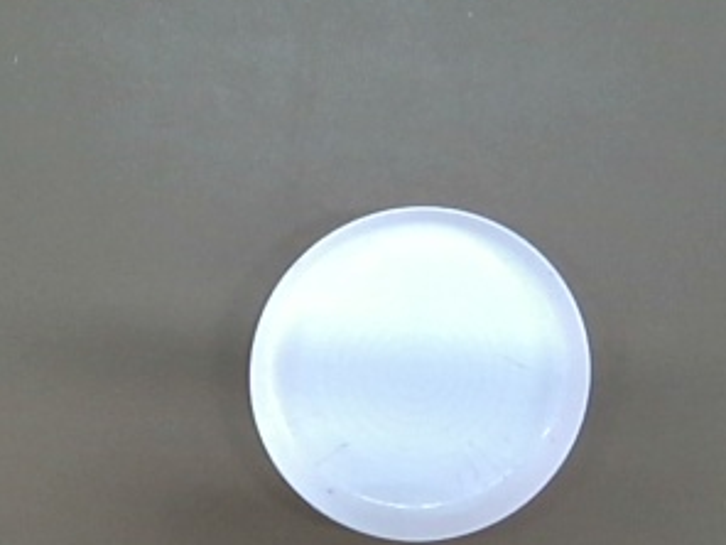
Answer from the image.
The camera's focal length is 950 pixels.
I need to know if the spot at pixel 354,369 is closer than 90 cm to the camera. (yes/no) Yes
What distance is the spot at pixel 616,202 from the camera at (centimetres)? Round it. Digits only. 53
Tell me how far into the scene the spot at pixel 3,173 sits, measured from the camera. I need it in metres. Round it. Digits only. 0.52
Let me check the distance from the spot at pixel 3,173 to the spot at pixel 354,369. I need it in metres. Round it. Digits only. 0.22
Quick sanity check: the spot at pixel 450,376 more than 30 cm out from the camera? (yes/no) Yes
